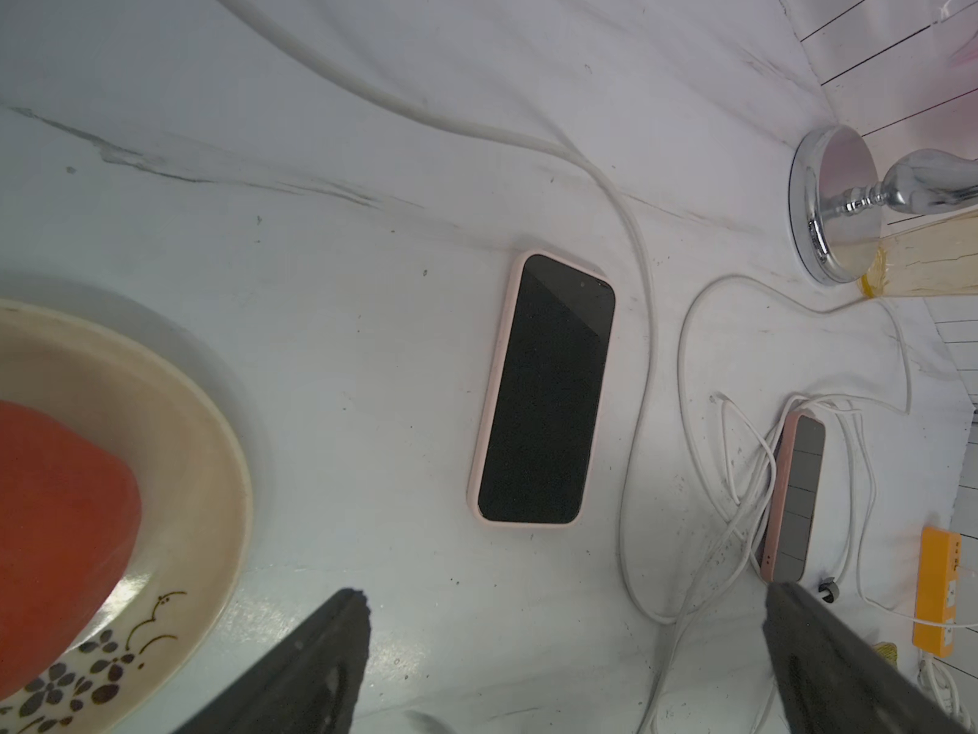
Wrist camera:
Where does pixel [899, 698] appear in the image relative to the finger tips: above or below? below
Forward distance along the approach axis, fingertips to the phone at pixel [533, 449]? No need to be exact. 14 cm
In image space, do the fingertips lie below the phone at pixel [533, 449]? yes
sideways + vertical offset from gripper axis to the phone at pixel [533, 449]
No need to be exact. left by 1 cm; down by 6 cm
